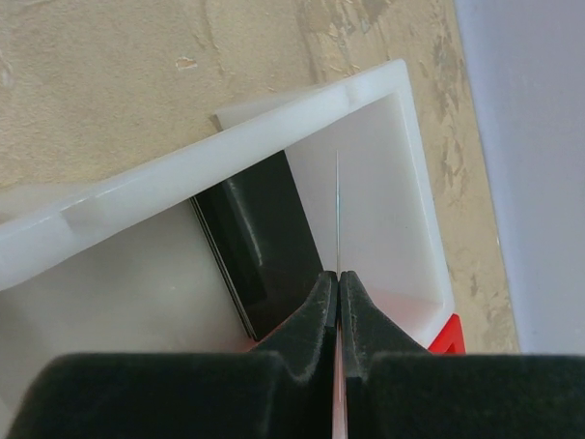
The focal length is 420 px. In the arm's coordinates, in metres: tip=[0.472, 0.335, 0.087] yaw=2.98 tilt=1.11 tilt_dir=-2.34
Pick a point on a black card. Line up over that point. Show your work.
Black card: at (259, 239)
Spot straight below the gripper: (231, 262)
Offset right in the image ≈ 0.015 m
Offset up in the image ≈ 0.009 m
Image right, in the arm's axes = (cos(yaw), sin(yaw)) = (cos(2.98), sin(2.98)) = (-0.987, 0.161)
Image up, in the arm's axes = (-sin(yaw), cos(yaw)) = (-0.161, -0.987)
Move = offset right × image right + offset up × image up = 0.015 × (-0.987, 0.161) + 0.009 × (-0.161, -0.987) = (-0.016, -0.006) m
Target = tip + move = (0.472, 0.335) + (-0.016, -0.006) = (0.456, 0.329) m
Length of the move = √((-0.016)² + (-0.006)²) = 0.017 m
Lined up already (within 0.02 m)? 0.017 < 0.02, so yes
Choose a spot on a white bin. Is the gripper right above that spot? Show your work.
White bin: at (206, 163)
Spot straight below the gripper: (231, 262)
Offset right in the image ≈ -0.055 m
Offset up in the image ≈ 0.037 m
Image right, in the arm's axes = (cos(yaw), sin(yaw)) = (cos(2.98), sin(2.98)) = (-0.987, 0.161)
Image up, in the arm's axes = (-sin(yaw), cos(yaw)) = (-0.161, -0.987)
Move = offset right × image right + offset up × image up = -0.055 × (-0.987, 0.161) + 0.037 × (-0.161, -0.987) = (0.048, -0.045) m
Target = tip + move = (0.472, 0.335) + (0.048, -0.045) = (0.520, 0.290) m
Length of the move = √(0.048² + (-0.045)²) = 0.066 m
Lined up (within 0.02 m)? 0.066 ≥ 0.02, so no
